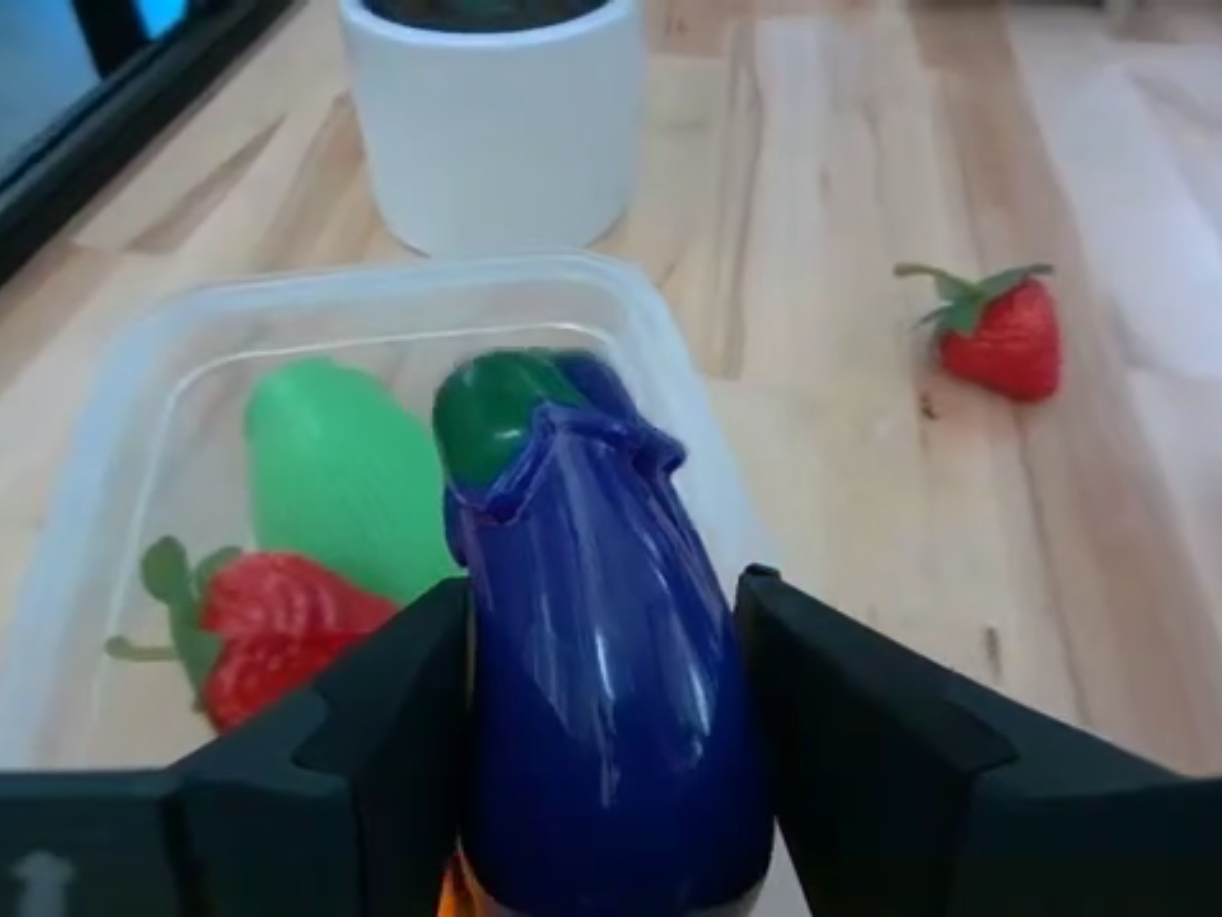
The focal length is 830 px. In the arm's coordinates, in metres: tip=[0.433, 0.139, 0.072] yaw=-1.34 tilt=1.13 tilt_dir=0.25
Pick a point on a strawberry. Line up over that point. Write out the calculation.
Strawberry: pixel (273, 648)
Where the gripper would land: (599, 611)
Offset right in the picture ≈ -0.048 m
Offset up in the picture ≈ 0.004 m
Picture right, in the arm's axes = (cos(yaw), sin(yaw)) = (cos(-1.34), sin(-1.34)) = (0.229, -0.973)
Picture up, in the arm's axes = (-sin(yaw), cos(yaw)) = (0.973, 0.229)
Move = offset right × picture right + offset up × picture up = -0.048 × (0.229, -0.973) + 0.004 × (0.973, 0.229) = (-0.007, 0.048) m
Target = tip + move = (0.433, 0.139) + (-0.007, 0.048) = (0.426, 0.187) m
Distance to move = √((-0.007)² + 0.048²) = 0.049 m
Lined up before moving (within 0.02 m)? 0.049 ≥ 0.02, so no
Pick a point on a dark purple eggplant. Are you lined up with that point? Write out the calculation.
Dark purple eggplant: pixel (576, 533)
Where the gripper would land: (599, 611)
Offset right in the picture ≈ -0.004 m
Offset up in the picture ≈ -0.007 m (measured in the arm's xy plane; from this camera angle, the point appears above the landing spot)
Picture right, in the arm's axes = (cos(yaw), sin(yaw)) = (cos(-1.34), sin(-1.34)) = (0.229, -0.973)
Picture up, in the arm's axes = (-sin(yaw), cos(yaw)) = (0.973, 0.229)
Move = offset right × picture right + offset up × picture up = -0.004 × (0.229, -0.973) + (-0.007) × (0.973, 0.229) = (-0.008, 0.002) m
Target = tip + move = (0.433, 0.139) + (-0.008, 0.002) = (0.425, 0.141) m
Distance to move = √((-0.008)² + 0.002²) = 0.008 m
Lined up (within 0.02 m)? 0.008 < 0.02, so yes
